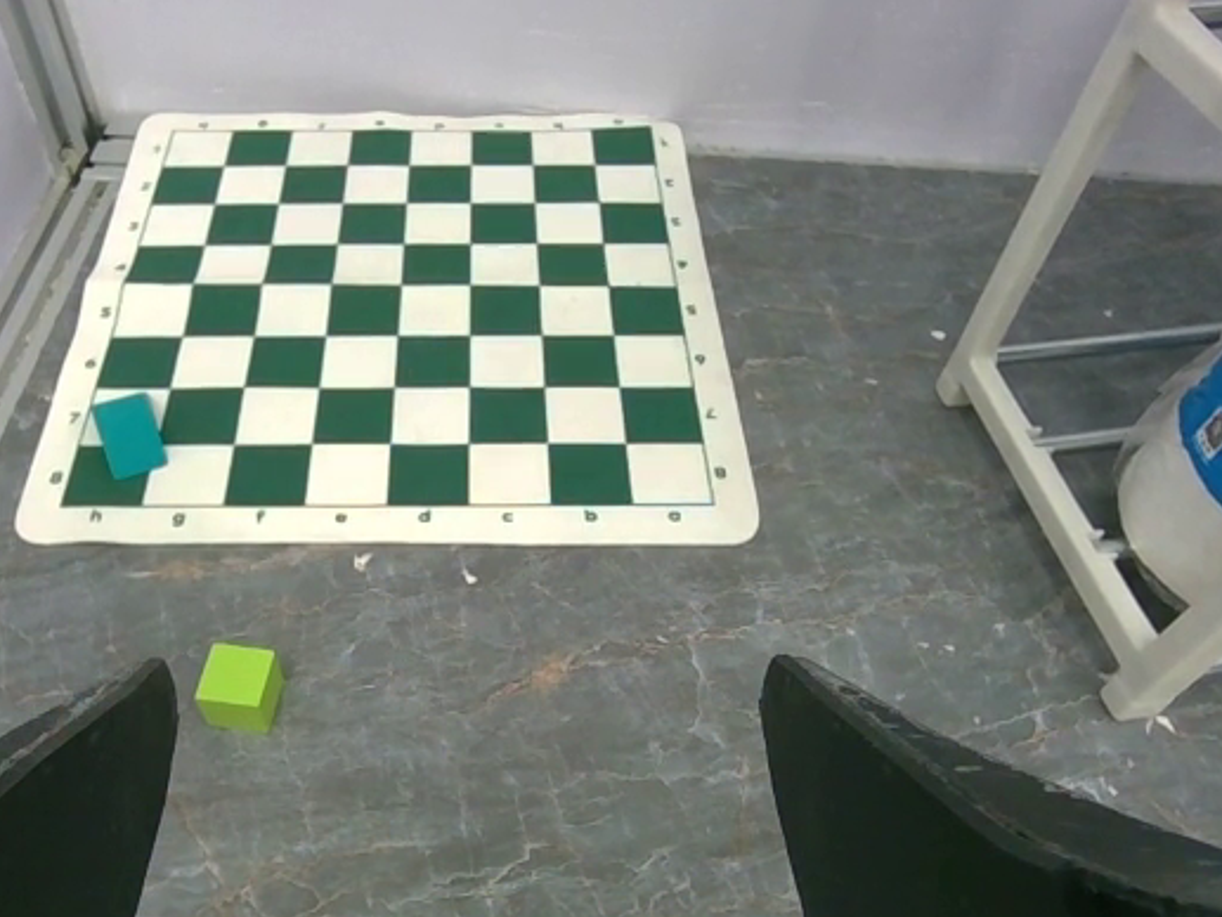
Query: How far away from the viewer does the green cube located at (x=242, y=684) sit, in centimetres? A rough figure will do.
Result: 39 cm.
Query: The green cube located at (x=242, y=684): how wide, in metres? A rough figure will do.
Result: 0.03 m.
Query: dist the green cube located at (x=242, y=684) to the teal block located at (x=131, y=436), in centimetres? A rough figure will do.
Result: 15 cm.
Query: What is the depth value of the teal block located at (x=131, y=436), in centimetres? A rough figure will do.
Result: 47 cm.
